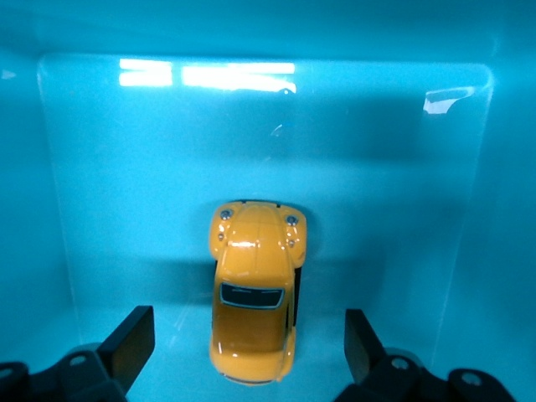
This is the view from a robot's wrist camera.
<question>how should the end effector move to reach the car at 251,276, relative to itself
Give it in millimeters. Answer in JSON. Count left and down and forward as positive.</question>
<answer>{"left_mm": -1, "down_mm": -29, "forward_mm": -8}</answer>
